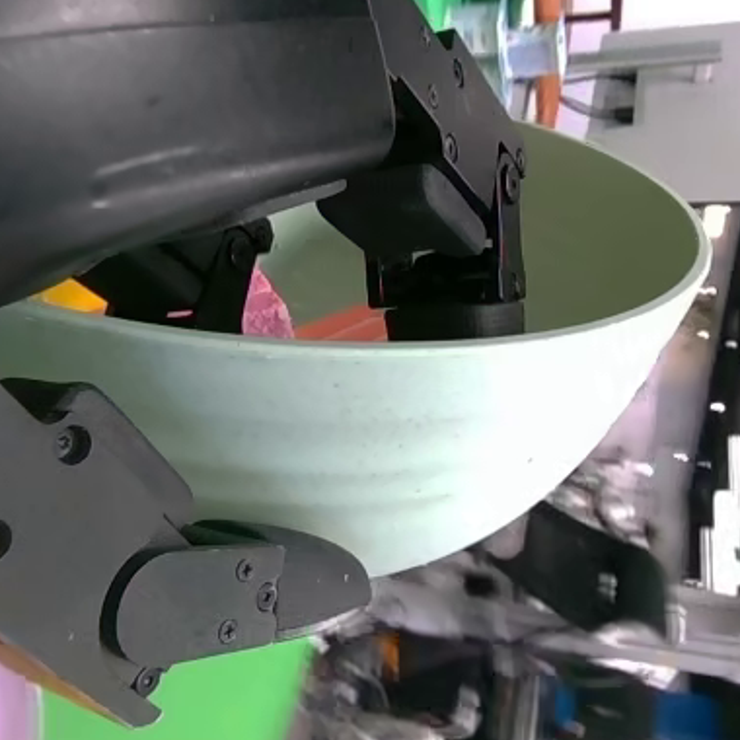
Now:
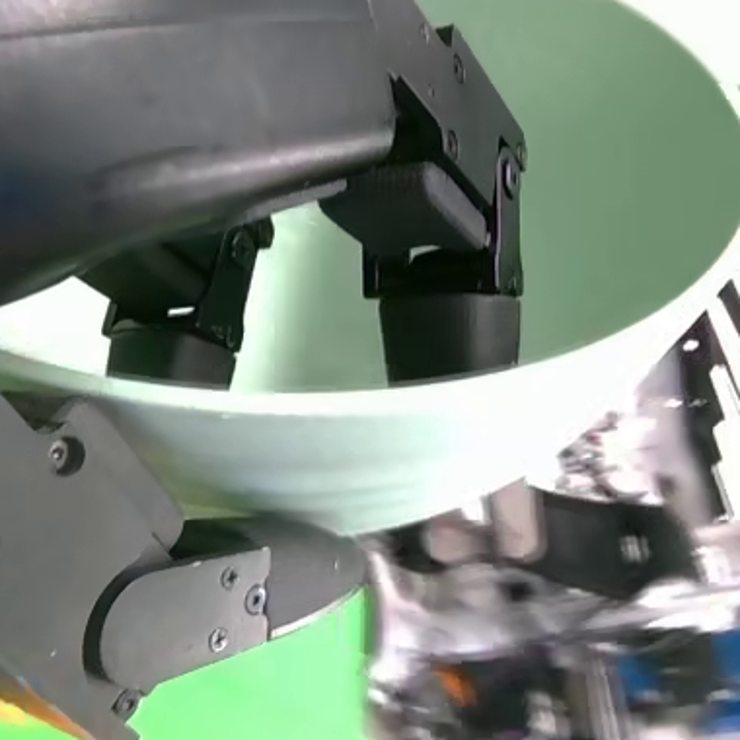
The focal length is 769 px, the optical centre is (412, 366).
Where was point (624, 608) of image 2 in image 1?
[580, 637]
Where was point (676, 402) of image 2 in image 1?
[685, 456]
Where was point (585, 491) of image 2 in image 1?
[581, 513]
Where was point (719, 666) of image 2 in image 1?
[646, 721]
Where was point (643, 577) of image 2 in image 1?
[609, 613]
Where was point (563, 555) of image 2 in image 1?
[538, 566]
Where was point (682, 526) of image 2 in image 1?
[662, 577]
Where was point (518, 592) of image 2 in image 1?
[484, 589]
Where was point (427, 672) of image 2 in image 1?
[368, 634]
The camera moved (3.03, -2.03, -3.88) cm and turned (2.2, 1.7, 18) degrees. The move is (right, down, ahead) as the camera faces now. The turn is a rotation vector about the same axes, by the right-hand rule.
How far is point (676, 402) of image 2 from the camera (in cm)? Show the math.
In image 1: (685, 456)
Lens distortion: small
Without the rotation = (685, 456) rotated by (-2.2, -1.7, -18) degrees = (680, 400)
Parallax in x = 680 - 676 = 4 px, too small to triangulate
Estimated depth ≈ 535.0 cm
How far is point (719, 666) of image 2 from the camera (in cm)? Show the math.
In image 1: (646, 721)
Lens distortion: small
Without the rotation = (646, 721) rotated by (-2.2, -1.7, -18) degrees = (728, 666)
Parallax in x = 728 - 719 = 9 px, too small to triangulate
Estimated depth ≈ 282.4 cm
